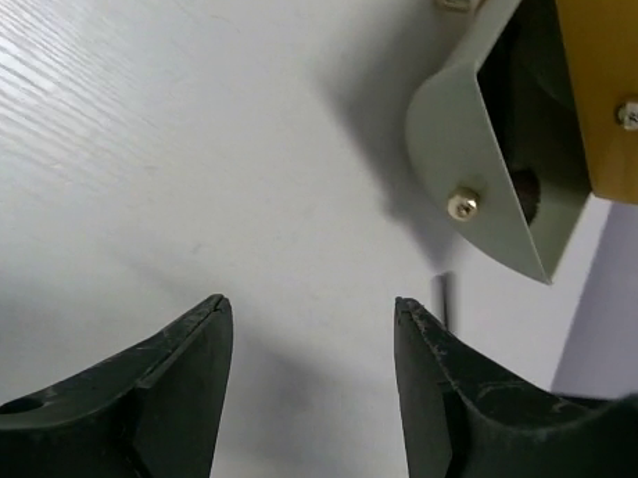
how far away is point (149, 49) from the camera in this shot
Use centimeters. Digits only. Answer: 24.9
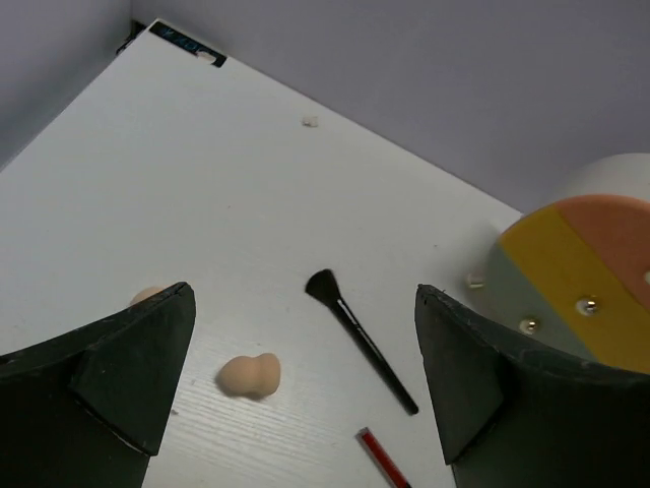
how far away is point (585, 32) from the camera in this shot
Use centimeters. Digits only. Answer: 47.7
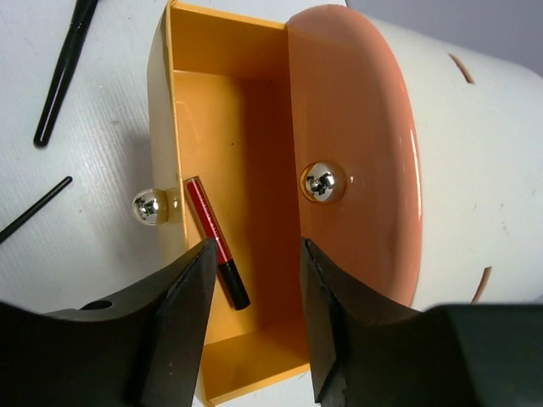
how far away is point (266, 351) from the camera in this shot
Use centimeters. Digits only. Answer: 22.4
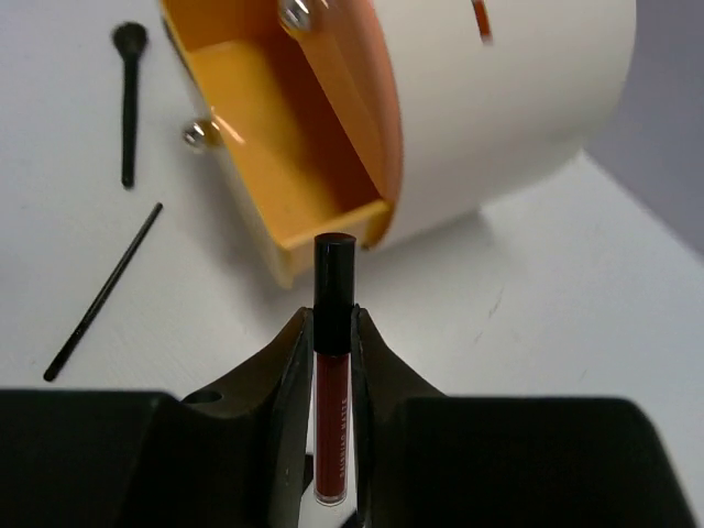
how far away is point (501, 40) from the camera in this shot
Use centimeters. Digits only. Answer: 21.2
